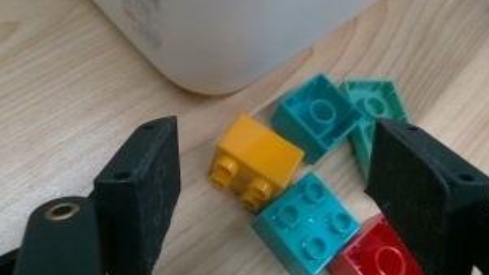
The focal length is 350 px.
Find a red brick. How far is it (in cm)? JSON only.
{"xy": [379, 266], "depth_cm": 14.6}
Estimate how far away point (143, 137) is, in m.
0.09
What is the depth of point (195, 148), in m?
0.17
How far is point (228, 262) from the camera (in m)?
0.15
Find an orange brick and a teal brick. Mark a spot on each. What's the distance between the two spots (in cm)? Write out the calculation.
Orange brick: at (259, 157), depth ≈ 13.9 cm
Teal brick: at (306, 225), depth ≈ 14.4 cm
Difference in the image plane ≈ 3.4 cm
Depth difference = 14.4 − 13.9 = 0.5 cm
Straight-line distance = √(difference in the image plane² + depth difference²) = √(3.4² + 0.5²) = 3.4 cm
